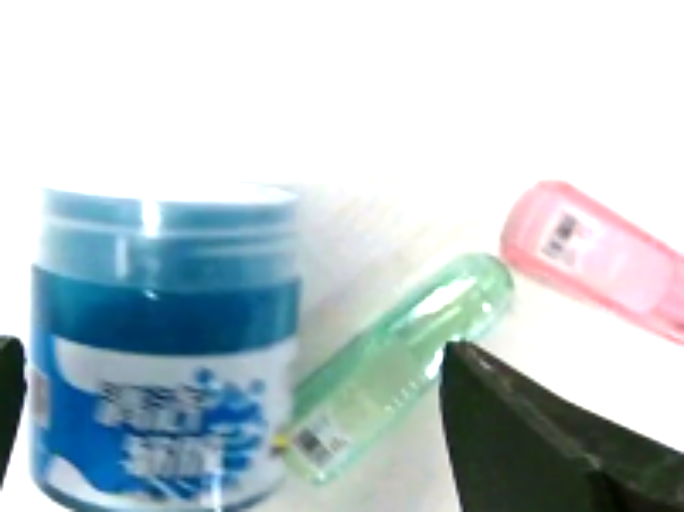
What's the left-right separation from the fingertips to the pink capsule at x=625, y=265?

0.111 meters to the right.

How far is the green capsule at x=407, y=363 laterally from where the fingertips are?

0.048 meters to the right.

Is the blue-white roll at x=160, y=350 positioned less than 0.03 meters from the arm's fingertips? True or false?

True.

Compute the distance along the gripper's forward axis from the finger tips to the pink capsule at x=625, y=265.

About 0.056 meters.

